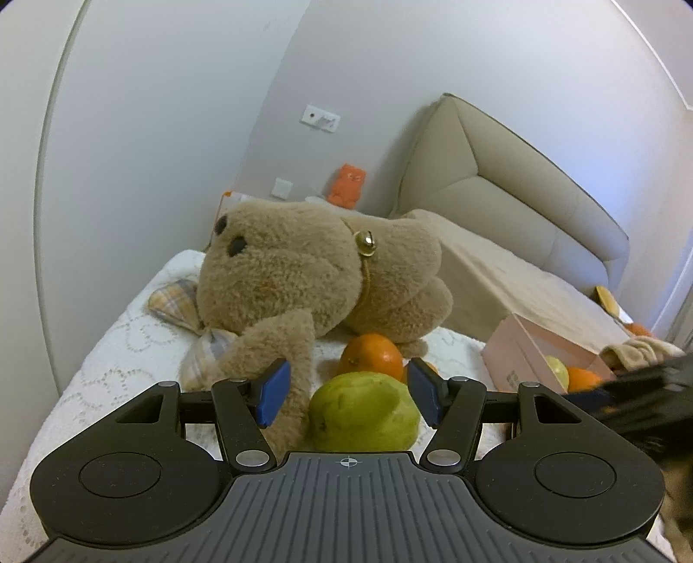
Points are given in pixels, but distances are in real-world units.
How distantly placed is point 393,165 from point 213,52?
1.072m

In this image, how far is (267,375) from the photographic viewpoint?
0.366ft

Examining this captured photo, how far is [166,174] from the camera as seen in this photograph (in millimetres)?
650

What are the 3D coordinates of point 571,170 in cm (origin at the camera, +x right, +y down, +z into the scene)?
(131.1, -67.7, 146.1)

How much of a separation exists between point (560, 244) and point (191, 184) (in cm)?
179.3

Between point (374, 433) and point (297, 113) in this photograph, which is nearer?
point (374, 433)

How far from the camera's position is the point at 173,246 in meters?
0.911

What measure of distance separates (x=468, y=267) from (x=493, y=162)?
0.786 m

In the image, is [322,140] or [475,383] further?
[322,140]

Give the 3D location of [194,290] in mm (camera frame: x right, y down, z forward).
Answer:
(-114, 3, 225)

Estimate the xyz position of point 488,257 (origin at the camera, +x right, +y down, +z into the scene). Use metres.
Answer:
(0.447, -0.091, 0.949)

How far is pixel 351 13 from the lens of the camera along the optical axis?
109.9 centimetres

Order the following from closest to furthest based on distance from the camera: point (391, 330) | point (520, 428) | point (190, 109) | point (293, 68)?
1. point (520, 428)
2. point (391, 330)
3. point (190, 109)
4. point (293, 68)

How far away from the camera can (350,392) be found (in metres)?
0.161

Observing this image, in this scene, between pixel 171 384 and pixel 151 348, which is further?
pixel 151 348

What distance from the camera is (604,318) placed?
1.227m

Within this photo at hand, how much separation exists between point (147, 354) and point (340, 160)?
1442mm

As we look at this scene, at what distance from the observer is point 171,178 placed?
27.24 inches

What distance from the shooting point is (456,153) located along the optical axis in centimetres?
129.6

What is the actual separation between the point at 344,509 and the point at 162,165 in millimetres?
762

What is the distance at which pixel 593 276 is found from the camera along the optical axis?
1.635 m

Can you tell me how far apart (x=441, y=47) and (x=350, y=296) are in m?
1.567

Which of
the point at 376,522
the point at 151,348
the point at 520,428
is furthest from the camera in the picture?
the point at 151,348
